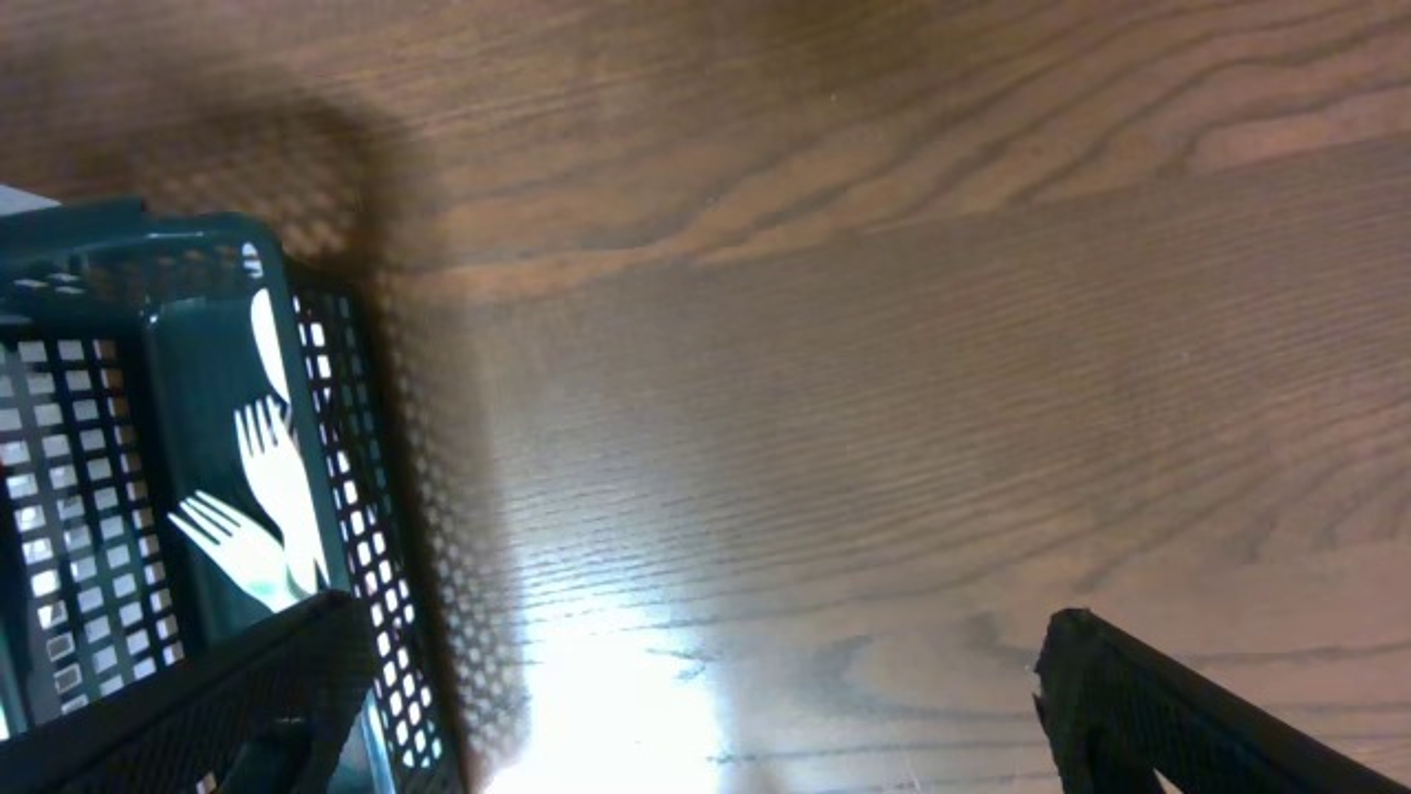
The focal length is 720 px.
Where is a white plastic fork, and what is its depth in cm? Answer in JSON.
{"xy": [223, 530], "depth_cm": 31.2}
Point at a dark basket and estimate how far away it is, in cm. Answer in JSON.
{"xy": [128, 367], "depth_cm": 30.8}
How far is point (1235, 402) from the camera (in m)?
0.32
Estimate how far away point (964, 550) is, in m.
0.33
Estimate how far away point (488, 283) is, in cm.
31.9
